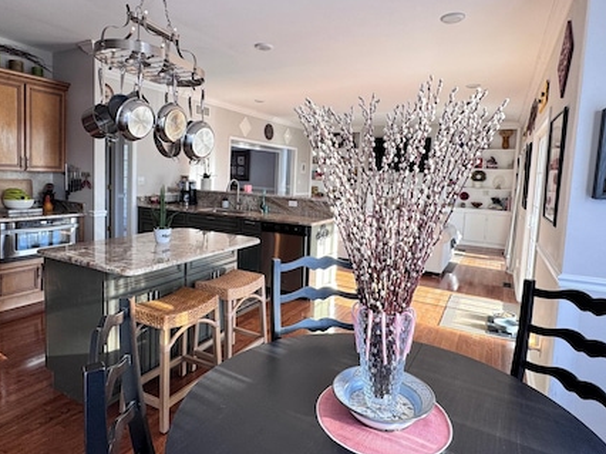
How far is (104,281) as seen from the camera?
6.65 feet

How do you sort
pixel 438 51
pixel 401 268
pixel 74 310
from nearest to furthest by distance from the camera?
pixel 401 268
pixel 74 310
pixel 438 51

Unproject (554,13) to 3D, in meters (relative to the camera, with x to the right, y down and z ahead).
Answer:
(1.72, -1.48, 2.61)

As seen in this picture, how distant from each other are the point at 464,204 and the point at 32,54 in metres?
7.74

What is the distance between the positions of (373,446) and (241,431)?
0.31 metres

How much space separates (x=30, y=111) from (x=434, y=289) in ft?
16.0

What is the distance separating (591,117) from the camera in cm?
178

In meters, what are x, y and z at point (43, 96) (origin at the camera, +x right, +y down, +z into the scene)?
(-2.64, -1.34, 3.70)

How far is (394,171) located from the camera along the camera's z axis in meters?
0.86

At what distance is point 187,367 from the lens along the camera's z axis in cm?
262

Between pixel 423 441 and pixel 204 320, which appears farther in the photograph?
pixel 204 320

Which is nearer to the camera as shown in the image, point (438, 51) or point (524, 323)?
point (524, 323)

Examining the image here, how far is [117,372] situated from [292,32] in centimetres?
297

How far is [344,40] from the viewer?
328 cm

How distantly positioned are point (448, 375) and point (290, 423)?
567mm

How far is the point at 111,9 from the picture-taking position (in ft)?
8.97

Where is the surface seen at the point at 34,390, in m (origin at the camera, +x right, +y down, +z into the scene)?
(-1.61, 0.98, 2.29)

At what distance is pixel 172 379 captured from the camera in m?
2.54

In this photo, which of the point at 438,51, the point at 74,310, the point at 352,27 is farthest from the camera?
the point at 438,51

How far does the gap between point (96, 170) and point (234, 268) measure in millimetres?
2152

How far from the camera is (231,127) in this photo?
6.58m

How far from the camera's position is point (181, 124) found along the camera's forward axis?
2.48m

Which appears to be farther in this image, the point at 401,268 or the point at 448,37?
the point at 448,37
